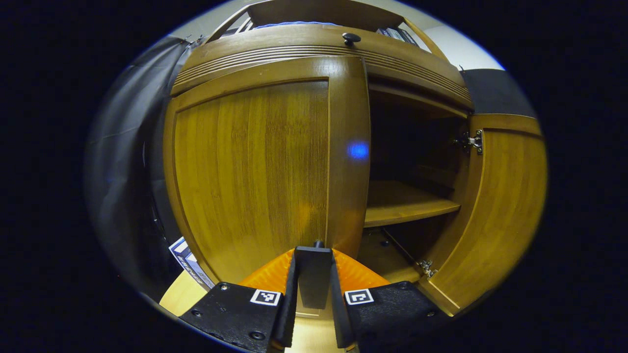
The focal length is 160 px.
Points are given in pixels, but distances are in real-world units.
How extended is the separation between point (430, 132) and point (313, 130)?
0.36 metres

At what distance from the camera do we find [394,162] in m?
0.48

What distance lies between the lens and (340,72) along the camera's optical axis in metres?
0.11

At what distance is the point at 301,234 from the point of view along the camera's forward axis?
0.14 metres

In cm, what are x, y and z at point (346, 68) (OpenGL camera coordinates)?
(2.8, 11.4, -10.7)

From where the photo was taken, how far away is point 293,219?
142 mm

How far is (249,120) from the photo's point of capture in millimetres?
124

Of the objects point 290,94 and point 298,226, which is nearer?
point 290,94

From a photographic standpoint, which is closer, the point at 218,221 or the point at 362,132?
the point at 362,132

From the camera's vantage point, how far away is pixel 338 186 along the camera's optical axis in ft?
0.42

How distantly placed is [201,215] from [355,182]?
0.600 ft

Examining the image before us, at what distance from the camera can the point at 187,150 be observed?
13.7 centimetres

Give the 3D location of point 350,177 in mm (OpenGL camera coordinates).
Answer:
(29, 2, -128)

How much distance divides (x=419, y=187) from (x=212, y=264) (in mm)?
503

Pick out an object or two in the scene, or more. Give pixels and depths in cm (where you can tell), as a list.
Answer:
- shelf [407, 203]: 24.9 cm
- round knob [351, 38]
- wooden shoe cabinet [314, 46]

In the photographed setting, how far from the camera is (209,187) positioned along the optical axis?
0.466 ft

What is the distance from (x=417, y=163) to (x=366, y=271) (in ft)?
1.32

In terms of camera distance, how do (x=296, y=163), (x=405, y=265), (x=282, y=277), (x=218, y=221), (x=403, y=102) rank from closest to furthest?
1. (x=282, y=277)
2. (x=296, y=163)
3. (x=218, y=221)
4. (x=403, y=102)
5. (x=405, y=265)
